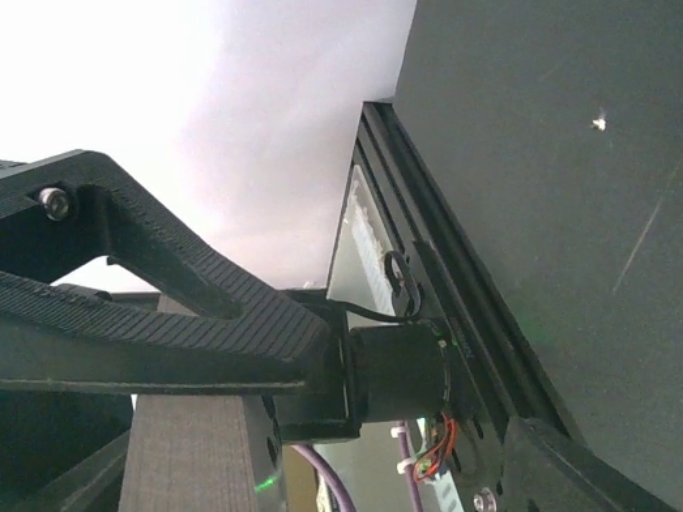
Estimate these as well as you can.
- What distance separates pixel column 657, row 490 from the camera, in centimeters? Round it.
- ~19 cm
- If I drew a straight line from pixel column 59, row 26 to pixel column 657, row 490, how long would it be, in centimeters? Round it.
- ~53 cm
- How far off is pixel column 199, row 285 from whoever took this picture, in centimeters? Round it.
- ~10 cm
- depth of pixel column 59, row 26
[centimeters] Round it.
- ~44 cm
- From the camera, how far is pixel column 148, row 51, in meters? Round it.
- ~0.47 m
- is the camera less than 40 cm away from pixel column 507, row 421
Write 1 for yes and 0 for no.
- 1
